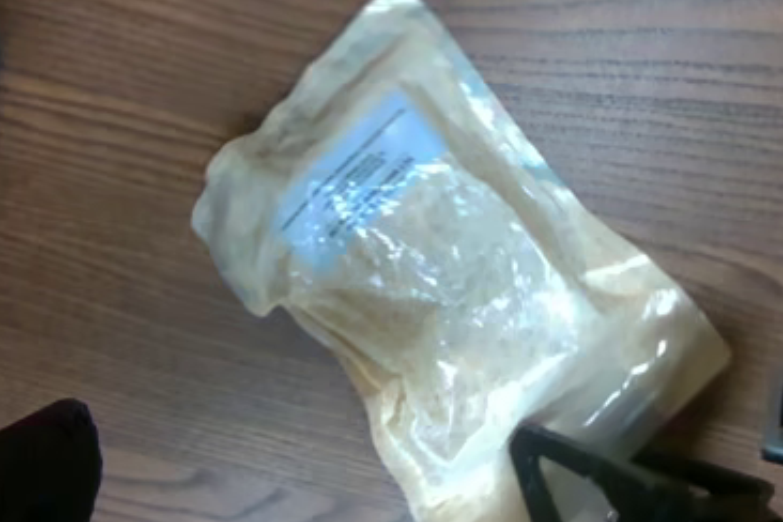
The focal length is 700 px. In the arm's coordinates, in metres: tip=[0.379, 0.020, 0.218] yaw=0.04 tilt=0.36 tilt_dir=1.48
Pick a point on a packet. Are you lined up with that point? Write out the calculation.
Packet: pixel (390, 219)
Going straight down, the gripper lands at: (427, 229)
Error right in the image ~ -0.016 m
Error up in the image ~ 0.005 m
Image right, in the arm's axes = (cos(yaw), sin(yaw)) = (cos(0.04), sin(0.04)) = (0.999, 0.040)
Image up, in the arm's axes = (-sin(yaw), cos(yaw)) = (-0.040, 0.999)
Move = error right * image right + error up * image up = -0.016 * (0.999, 0.040) + 0.005 * (-0.040, 0.999) = (-0.016, 0.004) m
New position = tip + move = (0.379, 0.020) + (-0.016, 0.004) = (0.363, 0.024) m
Length of the move = sqrt((-0.016)**2 + 0.004**2) = 0.016 m
Lined up (within 0.02 m)? 0.016 < 0.02, so yes
